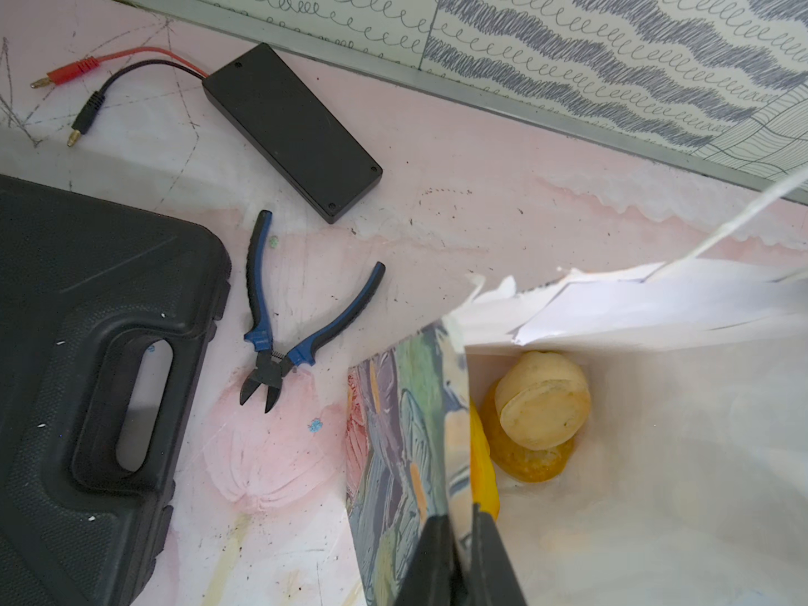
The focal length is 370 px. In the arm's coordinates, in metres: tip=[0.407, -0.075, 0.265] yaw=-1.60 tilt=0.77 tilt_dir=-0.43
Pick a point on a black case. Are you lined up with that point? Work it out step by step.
Black case: pixel (68, 276)
Spot straight below the gripper: (459, 537)
Error right in the image ≈ -0.179 m
Error up in the image ≈ 0.105 m
Image right, in the arm's axes = (cos(yaw), sin(yaw)) = (cos(-1.60), sin(-1.60)) = (-0.029, -1.000)
Image up, in the arm's axes = (-sin(yaw), cos(yaw)) = (1.000, -0.029)
Move = error right × image right + error up × image up = -0.179 × (-0.029, -1.000) + 0.105 × (1.000, -0.029) = (0.110, 0.176) m
New position = tip + move = (0.407, -0.075) + (0.110, 0.176) = (0.517, 0.101) m
Length of the move = √(0.110² + 0.176²) = 0.208 m
Lined up (within 0.02 m)? 0.208 ≥ 0.02, so no
